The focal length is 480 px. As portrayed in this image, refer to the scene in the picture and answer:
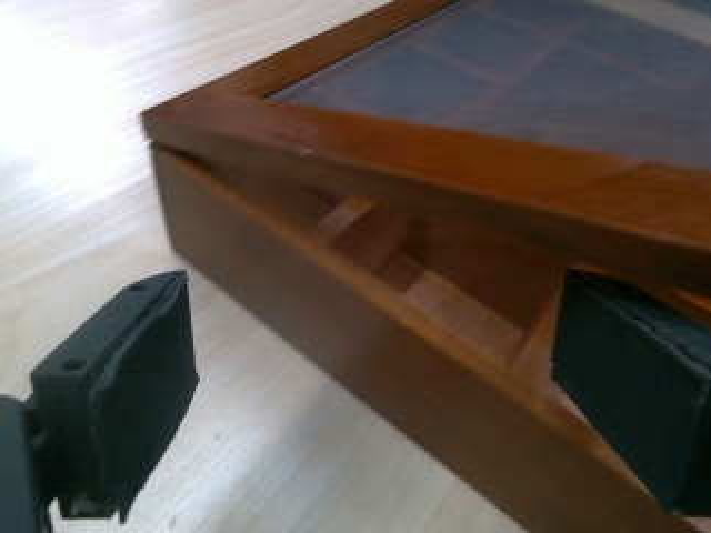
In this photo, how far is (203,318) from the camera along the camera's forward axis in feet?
0.564

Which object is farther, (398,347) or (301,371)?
(301,371)

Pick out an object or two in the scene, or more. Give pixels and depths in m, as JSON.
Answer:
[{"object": "box", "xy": [323, 289], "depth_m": 0.136}]

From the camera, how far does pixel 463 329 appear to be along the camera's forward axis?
0.601 feet

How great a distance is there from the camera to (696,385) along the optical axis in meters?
0.060

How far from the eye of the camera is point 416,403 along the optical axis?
0.138 metres

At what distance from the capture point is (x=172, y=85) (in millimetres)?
264

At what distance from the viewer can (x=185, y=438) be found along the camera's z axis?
144 mm

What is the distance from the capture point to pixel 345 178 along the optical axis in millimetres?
111

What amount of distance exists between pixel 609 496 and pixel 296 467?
0.269 ft

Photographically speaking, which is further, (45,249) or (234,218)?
(45,249)

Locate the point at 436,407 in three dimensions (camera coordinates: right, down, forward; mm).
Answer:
(22, 39, 134)

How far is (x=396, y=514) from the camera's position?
14.0 centimetres

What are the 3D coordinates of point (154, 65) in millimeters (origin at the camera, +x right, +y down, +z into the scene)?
(-118, -118, 274)

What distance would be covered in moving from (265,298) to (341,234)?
3.9 centimetres

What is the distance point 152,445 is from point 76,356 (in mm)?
22

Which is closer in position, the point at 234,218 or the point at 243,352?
the point at 234,218
